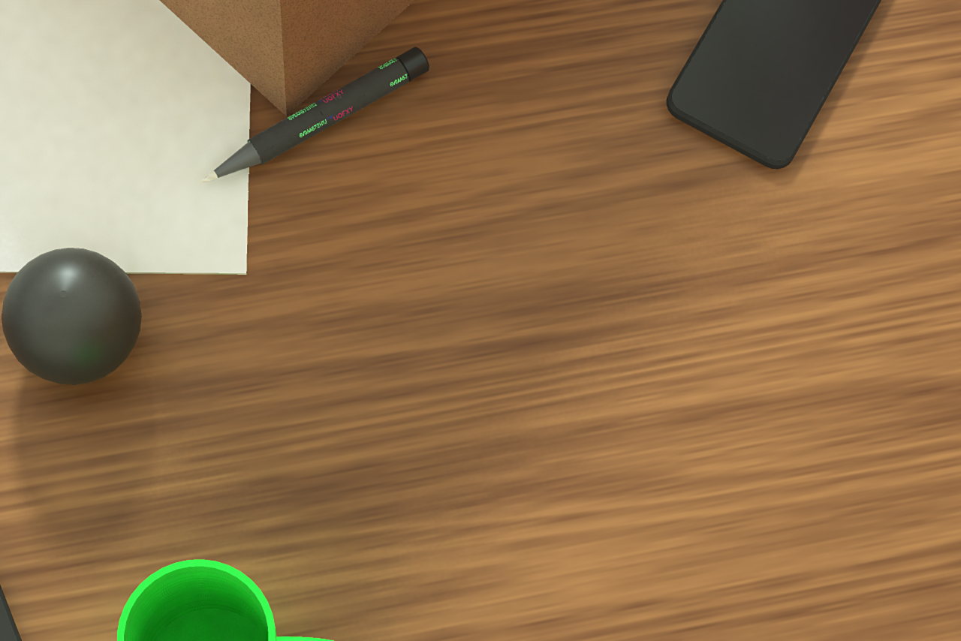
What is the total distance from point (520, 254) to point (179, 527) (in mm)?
223

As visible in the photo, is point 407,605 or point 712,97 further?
point 712,97

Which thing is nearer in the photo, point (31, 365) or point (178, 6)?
point (31, 365)

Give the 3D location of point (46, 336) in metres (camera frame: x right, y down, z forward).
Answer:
(-0.205, 0.008, 0.956)

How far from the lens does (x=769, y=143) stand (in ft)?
3.51

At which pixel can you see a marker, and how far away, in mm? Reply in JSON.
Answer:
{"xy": [325, 112], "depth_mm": 1049}

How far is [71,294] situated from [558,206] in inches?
10.19

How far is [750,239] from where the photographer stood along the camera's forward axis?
106.1 centimetres

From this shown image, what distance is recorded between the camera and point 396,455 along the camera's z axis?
1011mm

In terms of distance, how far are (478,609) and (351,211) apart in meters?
0.22

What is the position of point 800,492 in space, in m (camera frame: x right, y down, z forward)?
(0.161, 0.086, 1.019)

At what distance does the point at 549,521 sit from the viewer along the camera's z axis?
1006 mm

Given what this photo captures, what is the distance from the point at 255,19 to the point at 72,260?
0.479 ft

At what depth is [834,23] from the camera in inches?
43.09

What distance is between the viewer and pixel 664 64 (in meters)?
1.09

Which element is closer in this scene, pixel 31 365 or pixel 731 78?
pixel 31 365

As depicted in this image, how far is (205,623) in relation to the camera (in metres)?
0.97

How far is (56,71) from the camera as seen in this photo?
1.06 meters
